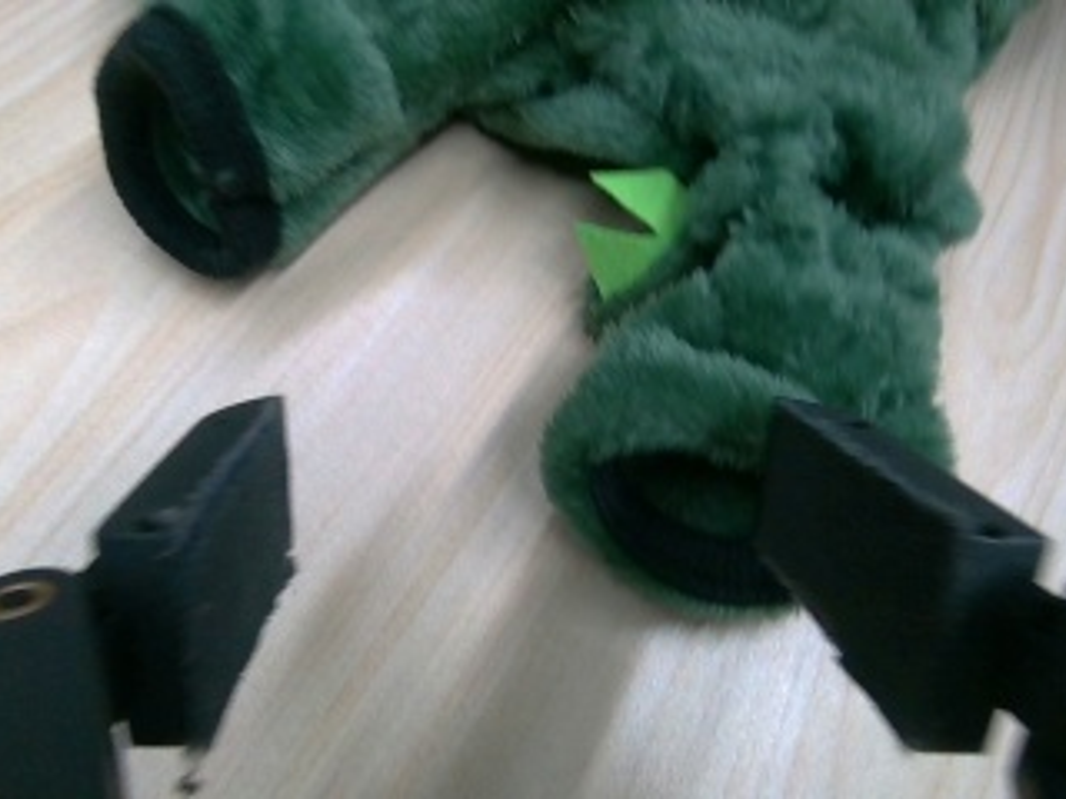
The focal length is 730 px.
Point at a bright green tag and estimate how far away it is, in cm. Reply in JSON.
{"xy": [647, 191], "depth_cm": 13.6}
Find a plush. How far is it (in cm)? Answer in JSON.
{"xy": [777, 98], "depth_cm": 13.0}
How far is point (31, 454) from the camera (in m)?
0.129
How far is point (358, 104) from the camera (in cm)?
13.2
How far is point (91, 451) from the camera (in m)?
0.130
